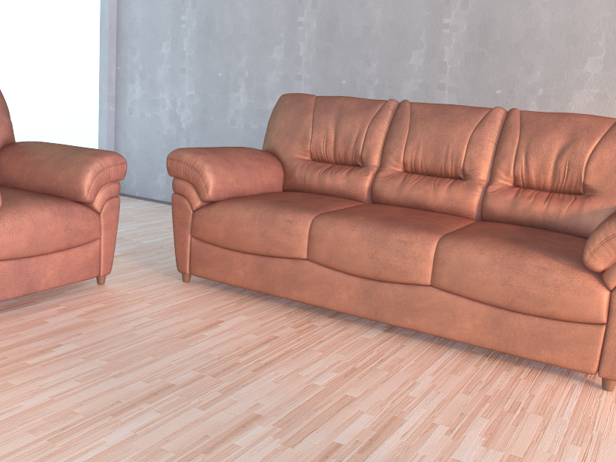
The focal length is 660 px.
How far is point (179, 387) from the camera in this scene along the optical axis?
6.80 ft

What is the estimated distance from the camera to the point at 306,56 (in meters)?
4.69

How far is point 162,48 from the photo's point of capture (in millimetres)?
5298

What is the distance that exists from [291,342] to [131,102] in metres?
3.62

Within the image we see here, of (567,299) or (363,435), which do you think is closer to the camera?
(363,435)

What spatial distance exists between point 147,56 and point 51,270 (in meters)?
3.06

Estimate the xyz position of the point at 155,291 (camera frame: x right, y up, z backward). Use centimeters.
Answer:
(-71, -28, -305)

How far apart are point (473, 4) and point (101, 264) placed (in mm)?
2705

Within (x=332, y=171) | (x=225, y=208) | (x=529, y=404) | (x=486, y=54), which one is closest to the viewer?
(x=529, y=404)

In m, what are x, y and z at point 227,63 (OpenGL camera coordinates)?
(-0.61, 1.26, -5.01)

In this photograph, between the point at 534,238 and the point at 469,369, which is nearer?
the point at 469,369

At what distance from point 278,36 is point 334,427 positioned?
11.4 feet

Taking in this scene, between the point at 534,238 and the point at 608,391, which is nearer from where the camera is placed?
the point at 608,391

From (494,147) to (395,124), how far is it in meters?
0.52

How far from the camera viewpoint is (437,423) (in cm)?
199

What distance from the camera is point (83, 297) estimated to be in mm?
2876

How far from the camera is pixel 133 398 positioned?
6.47ft

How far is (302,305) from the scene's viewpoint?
3045mm

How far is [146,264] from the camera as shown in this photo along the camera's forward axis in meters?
3.53

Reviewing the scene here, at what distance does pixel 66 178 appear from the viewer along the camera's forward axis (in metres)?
2.91

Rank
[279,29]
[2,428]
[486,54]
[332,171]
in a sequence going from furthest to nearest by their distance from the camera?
[279,29] > [486,54] > [332,171] > [2,428]

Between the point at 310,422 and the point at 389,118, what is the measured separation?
1941 millimetres

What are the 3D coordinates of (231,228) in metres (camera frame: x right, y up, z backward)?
(-0.35, 0.01, -3.00)
